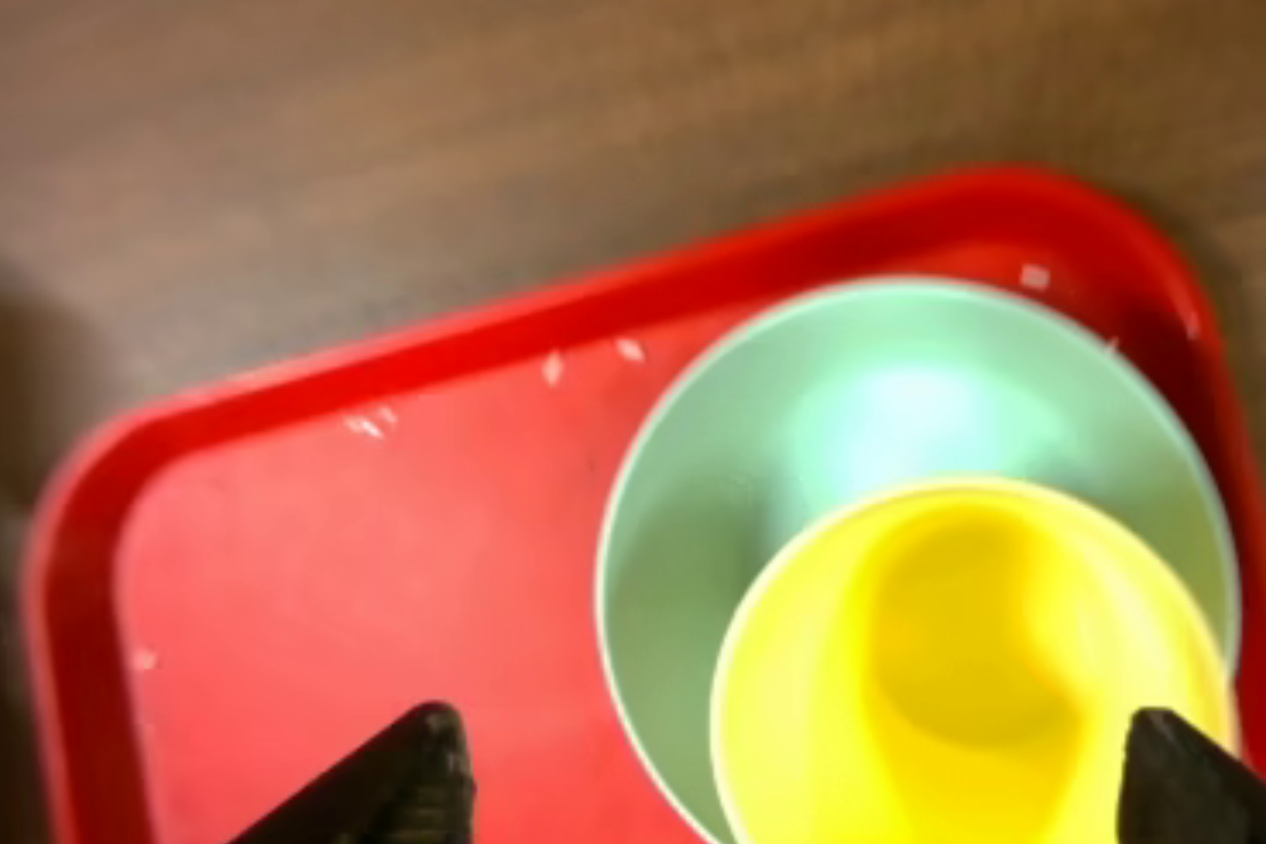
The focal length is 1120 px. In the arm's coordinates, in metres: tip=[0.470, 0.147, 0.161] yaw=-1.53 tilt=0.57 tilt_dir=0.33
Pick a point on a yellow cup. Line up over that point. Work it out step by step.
Yellow cup: at (965, 626)
Spot straight below the gripper: (918, 589)
Error right in the image ≈ 0.010 m
Error up in the image ≈ -0.008 m
Image right, in the arm's axes = (cos(yaw), sin(yaw)) = (cos(-1.53), sin(-1.53)) = (0.041, -0.999)
Image up, in the arm's axes = (-sin(yaw), cos(yaw)) = (0.999, 0.041)
Move = error right × image right + error up × image up = 0.010 × (0.041, -0.999) + (-0.008) × (0.999, 0.041) = (-0.008, -0.010) m
Target = tip + move = (0.470, 0.147) + (-0.008, -0.010) = (0.462, 0.137) m
Distance to move = √((-0.008)² + (-0.010)²) = 0.013 m
Lined up to begin with (within 0.02 m)? 0.013 < 0.02, so yes
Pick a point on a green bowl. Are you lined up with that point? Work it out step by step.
Green bowl: at (897, 382)
Spot straight below the gripper: (918, 589)
Error right in the image ≈ -0.004 m
Error up in the image ≈ 0.044 m
Image right, in the arm's axes = (cos(yaw), sin(yaw)) = (cos(-1.53), sin(-1.53)) = (0.041, -0.999)
Image up, in the arm's axes = (-sin(yaw), cos(yaw)) = (0.999, 0.041)
Move = error right × image right + error up × image up = -0.004 × (0.041, -0.999) + 0.044 × (0.999, 0.041) = (0.044, 0.006) m
Target = tip + move = (0.470, 0.147) + (0.044, 0.006) = (0.514, 0.153) m
Distance to move = √(0.044² + 0.006²) = 0.044 m
Lined up (within 0.02 m)? 0.044 ≥ 0.02, so no
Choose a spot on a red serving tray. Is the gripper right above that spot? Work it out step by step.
Red serving tray: at (310, 564)
Spot straight below the gripper: (918, 589)
Error right in the image ≈ -0.156 m
Error up in the image ≈ 0.000 m
Image right, in the arm's axes = (cos(yaw), sin(yaw)) = (cos(-1.53), sin(-1.53)) = (0.041, -0.999)
Image up, in the arm's axes = (-sin(yaw), cos(yaw)) = (0.999, 0.041)
Move = error right × image right + error up × image up = -0.156 × (0.041, -0.999) + 0.000 × (0.999, 0.041) = (-0.006, 0.156) m
Target = tip + move = (0.470, 0.147) + (-0.006, 0.156) = (0.464, 0.303) m
Distance to move = √((-0.006)² + 0.156²) = 0.156 m
Lined up (within 0.02 m)? 0.156 ≥ 0.02, so no
